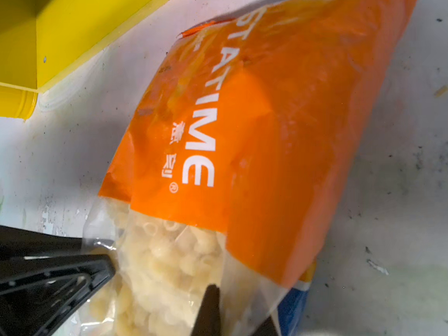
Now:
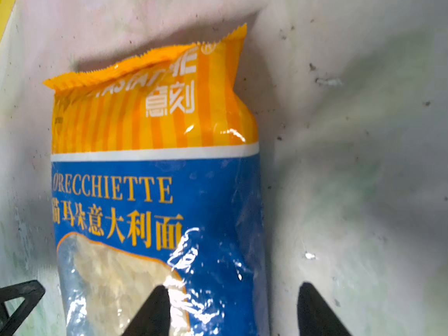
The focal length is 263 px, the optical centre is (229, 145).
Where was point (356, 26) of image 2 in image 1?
[411, 244]
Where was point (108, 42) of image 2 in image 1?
hidden
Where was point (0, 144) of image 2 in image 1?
[49, 146]
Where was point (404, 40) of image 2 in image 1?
[443, 274]
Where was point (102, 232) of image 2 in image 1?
hidden
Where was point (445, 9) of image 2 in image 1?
out of view
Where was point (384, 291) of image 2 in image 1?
out of view
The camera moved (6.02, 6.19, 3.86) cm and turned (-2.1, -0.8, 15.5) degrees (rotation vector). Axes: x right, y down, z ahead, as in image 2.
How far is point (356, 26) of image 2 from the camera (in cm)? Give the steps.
Match in image 1: (411, 244)
Lens distortion: small, but non-square pixels can throw off triangulation
Depth by eye ≈ 10.6 cm
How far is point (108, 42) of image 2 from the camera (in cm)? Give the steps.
Match in image 1: hidden, so can't triangulate
Depth by eye ≈ 20.1 cm
